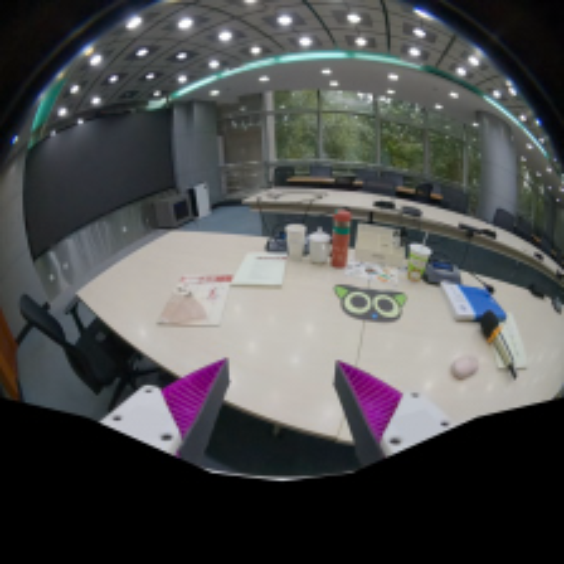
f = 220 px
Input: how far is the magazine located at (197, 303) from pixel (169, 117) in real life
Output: 498.6 centimetres
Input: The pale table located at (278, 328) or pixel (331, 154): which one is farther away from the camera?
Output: pixel (331, 154)
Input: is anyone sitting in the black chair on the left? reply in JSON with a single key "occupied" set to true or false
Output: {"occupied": false}
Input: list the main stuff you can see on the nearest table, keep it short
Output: Red bottle, white cups, cat-face mask shape, papers, blue-and-white book, patterned paper cup, pinkish rounded object
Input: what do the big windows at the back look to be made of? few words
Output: Glass panes in frames
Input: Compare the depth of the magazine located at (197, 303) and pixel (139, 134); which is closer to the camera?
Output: the magazine located at (197, 303)
